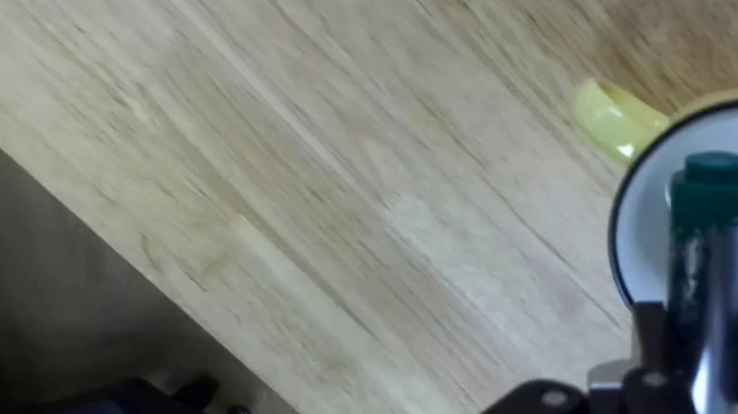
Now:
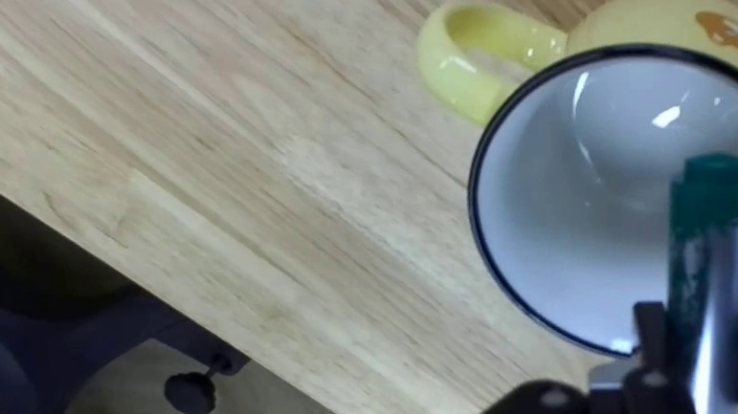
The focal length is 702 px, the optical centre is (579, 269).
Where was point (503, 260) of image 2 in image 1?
[628, 272]
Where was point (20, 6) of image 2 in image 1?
[185, 66]
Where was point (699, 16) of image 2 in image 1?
out of view
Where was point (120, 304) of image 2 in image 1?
[69, 412]
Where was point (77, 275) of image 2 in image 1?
[14, 386]
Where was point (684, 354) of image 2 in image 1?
moved
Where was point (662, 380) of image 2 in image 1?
on the gripper
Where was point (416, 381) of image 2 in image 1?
out of view
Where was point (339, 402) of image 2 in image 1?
out of view
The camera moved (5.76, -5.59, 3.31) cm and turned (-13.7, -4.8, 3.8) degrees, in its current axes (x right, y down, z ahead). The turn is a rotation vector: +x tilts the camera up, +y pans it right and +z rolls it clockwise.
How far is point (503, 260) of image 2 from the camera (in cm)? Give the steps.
Same point in image 1: (628, 272)
Lens distortion: small
With the camera's turn undone = (628, 272) rotated by (13.7, 4.8, -3.8) degrees = (684, 95)
Parallax in x = 684 - 503 = 181 px
Pixels from centre = 684 - 579 = 105 px
Depth = (focal length × move right - pixels from centre × move ahead) / parallax = (702 × 5.76 - 105 × 3.31) / 181 = (4043.52 - 347.55) / 181 = 3695.97 / 181 = 20.4 cm
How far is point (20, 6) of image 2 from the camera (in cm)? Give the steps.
Same point in image 1: (185, 66)
Lens distortion: small
With the camera's turn undone = (185, 66) rotated by (13.7, 4.8, -3.8) degrees = (206, -91)
Parallax in x = 206 - 20 = 186 px
Pixels from centre = 206 - 579 = -373 px
Depth = (focal length × move right - pixels from centre × move ahead) / parallax = (702 × 5.76 - (-373) × 3.31) / 186 = (4043.52 - (-1234.63)) / 186 = 5278.15 / 186 = 28.4 cm
